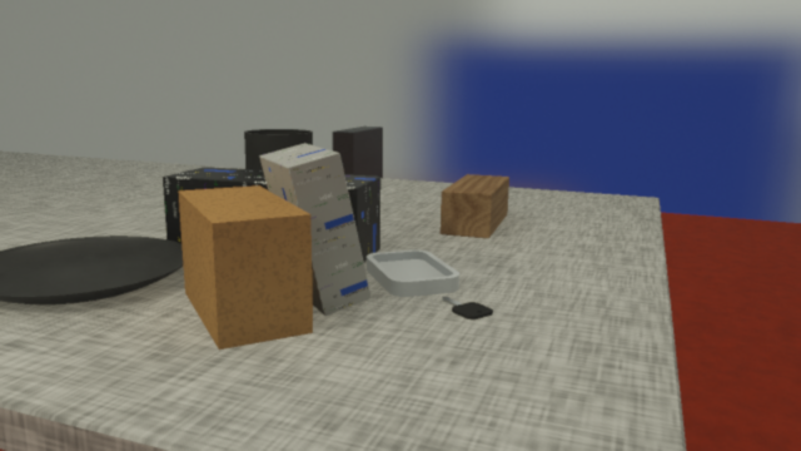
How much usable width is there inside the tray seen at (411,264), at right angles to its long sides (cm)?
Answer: 5.2 cm
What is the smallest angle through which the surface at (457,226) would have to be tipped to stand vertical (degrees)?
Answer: 0°
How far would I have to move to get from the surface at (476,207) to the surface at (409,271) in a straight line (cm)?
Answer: 16.8 cm
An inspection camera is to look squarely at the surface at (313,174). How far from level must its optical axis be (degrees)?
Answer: 0°
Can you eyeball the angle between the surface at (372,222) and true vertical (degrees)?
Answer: 0°
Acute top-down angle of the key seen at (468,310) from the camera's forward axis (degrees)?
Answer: 35°
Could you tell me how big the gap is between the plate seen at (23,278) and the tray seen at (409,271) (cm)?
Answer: 15.7 cm
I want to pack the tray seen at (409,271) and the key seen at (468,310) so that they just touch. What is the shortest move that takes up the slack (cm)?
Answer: 1.3 cm
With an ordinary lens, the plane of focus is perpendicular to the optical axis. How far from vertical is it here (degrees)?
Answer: 13°
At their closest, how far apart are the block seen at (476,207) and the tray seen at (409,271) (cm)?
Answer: 11.8 cm
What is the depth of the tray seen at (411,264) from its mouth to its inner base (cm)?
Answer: 0.8 cm
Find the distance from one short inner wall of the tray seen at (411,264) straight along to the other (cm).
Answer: 8.2 cm
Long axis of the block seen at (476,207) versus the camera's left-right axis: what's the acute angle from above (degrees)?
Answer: 72°
